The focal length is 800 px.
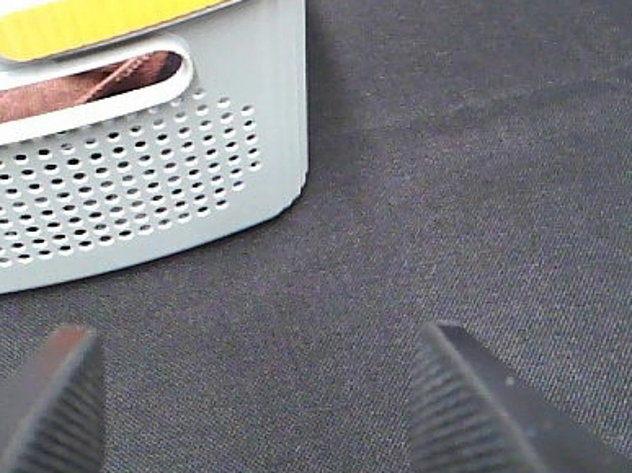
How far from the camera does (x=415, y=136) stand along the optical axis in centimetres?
48.3

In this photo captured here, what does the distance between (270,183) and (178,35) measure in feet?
0.404

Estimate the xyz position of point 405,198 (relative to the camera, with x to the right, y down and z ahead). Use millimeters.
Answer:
(50, -22, 456)

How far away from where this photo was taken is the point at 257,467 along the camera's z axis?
1.211 feet

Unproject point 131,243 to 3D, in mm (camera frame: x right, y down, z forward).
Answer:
(-94, 4, 409)

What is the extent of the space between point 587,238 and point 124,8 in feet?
0.893

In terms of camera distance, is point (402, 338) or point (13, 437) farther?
point (402, 338)

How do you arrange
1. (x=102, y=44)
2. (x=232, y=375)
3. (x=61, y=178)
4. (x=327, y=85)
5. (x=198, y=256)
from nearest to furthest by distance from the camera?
(x=102, y=44), (x=61, y=178), (x=232, y=375), (x=198, y=256), (x=327, y=85)

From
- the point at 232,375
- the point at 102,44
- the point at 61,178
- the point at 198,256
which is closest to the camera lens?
the point at 102,44

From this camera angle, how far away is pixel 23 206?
36.5 cm

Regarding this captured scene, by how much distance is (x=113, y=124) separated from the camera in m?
0.337

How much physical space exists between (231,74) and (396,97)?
18.5 cm

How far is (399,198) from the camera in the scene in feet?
1.496

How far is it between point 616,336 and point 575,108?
15.3cm

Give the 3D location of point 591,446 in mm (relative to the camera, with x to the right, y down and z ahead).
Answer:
(28, 21, 88)

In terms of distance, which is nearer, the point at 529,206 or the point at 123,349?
the point at 123,349

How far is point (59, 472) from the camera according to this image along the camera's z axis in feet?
0.318

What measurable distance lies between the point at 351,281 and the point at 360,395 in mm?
63

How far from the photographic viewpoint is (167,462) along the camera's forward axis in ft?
1.218

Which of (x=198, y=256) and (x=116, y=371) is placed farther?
(x=198, y=256)

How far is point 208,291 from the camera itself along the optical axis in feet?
1.391

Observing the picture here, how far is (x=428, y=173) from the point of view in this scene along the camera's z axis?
0.466 metres

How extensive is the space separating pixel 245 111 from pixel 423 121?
0.160 metres
